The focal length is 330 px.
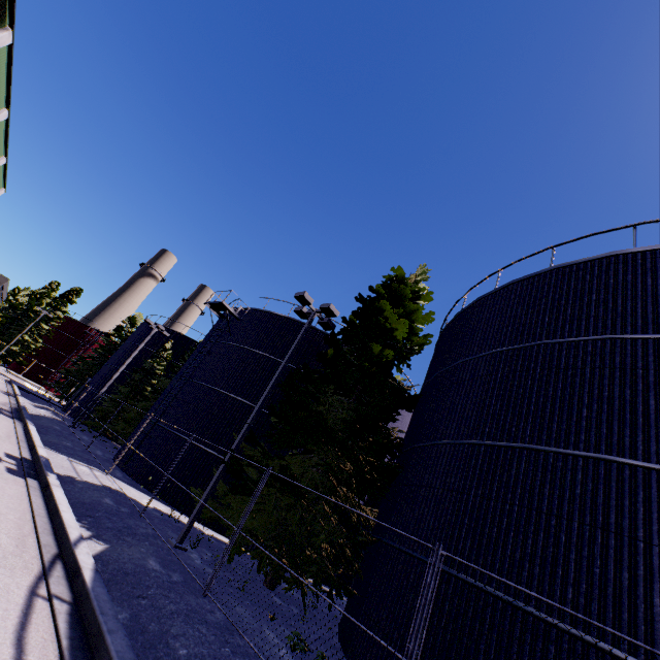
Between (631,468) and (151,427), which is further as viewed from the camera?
(151,427)

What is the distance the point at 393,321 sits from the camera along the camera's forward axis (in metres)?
14.9

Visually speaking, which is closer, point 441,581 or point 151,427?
point 441,581

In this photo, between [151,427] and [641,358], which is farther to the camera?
[151,427]

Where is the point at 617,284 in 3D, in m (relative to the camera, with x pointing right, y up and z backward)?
(7.74, 1.24, -8.89)

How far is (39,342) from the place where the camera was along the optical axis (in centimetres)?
5669

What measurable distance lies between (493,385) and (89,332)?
224 ft

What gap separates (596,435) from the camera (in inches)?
277

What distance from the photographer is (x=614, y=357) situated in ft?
25.5

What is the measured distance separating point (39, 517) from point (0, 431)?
893 centimetres

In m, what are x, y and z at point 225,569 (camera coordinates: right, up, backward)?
(-3.44, -7.87, -10.84)

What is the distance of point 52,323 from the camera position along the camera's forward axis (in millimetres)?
56844

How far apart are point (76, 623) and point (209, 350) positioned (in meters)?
17.8

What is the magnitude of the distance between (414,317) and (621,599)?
11933 millimetres

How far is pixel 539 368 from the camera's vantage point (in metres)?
8.85

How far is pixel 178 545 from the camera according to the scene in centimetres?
1043

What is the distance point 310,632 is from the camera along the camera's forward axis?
9359 mm

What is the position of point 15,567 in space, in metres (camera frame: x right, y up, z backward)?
(-5.13, -3.89, -5.39)

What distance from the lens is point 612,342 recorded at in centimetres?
802

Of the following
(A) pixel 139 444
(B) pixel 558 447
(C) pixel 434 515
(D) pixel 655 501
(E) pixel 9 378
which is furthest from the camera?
(E) pixel 9 378

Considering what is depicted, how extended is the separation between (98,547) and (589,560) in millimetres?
10774

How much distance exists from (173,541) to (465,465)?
30.4 feet

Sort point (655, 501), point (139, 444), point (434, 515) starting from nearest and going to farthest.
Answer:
point (655, 501), point (434, 515), point (139, 444)
